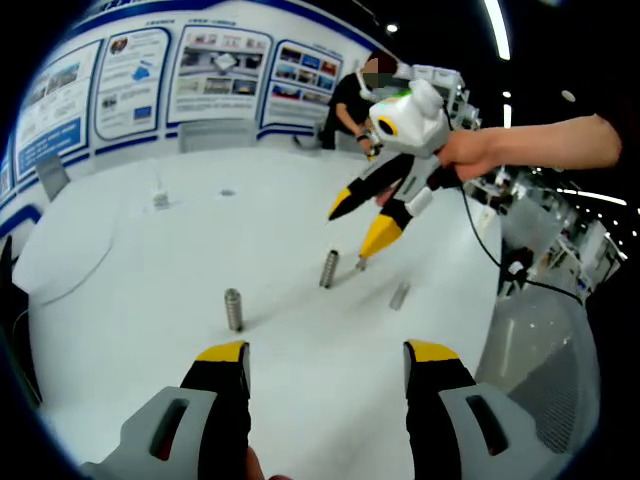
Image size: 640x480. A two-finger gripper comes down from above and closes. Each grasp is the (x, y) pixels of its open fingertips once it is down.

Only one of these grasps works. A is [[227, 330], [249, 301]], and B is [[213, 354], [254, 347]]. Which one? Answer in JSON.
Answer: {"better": "A", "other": "misses"}

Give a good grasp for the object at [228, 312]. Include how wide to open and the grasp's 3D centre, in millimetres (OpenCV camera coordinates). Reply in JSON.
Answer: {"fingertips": [[216, 315], [252, 310]], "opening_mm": 37, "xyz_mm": [-87, 67, 188]}

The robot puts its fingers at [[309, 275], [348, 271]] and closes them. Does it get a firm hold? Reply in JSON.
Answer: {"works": true}

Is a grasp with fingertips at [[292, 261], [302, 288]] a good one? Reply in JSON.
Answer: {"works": false, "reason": "misses"}

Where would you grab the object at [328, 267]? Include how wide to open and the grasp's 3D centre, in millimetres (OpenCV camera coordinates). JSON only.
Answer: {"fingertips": [[324, 259], [334, 284]], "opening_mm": 48, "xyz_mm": [7, 35, 274]}

